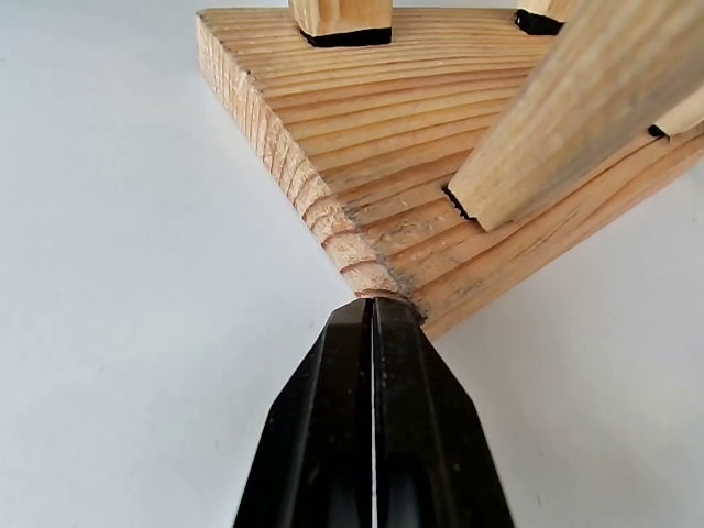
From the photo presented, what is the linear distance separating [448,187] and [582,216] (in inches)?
2.61

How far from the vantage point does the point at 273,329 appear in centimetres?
11.1

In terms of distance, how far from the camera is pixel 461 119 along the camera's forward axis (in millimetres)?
139

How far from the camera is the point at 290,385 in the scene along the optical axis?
0.214ft

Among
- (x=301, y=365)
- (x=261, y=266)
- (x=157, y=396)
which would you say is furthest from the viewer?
(x=261, y=266)

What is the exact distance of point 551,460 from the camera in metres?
0.11

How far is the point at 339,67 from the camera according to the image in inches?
5.54

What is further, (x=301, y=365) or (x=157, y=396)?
(x=157, y=396)

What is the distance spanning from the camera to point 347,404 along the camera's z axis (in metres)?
0.06

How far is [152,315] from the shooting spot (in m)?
0.10

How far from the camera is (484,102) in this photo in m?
0.15

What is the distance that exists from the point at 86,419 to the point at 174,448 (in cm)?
2.4

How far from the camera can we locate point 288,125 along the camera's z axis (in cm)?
11.6

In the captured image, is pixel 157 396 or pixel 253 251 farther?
pixel 253 251

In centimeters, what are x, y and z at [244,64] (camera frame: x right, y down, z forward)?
(-4.6, -8.6, 13.0)

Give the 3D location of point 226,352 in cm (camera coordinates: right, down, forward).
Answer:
(-4.3, 2.1, 10.5)

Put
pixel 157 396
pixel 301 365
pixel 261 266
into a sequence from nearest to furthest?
pixel 301 365
pixel 157 396
pixel 261 266

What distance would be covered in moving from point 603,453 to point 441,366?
98 mm

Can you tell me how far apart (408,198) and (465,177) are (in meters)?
0.02

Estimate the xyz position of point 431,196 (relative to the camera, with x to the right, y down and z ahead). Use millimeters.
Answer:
(24, -31, 115)

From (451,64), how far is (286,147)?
3.89 inches
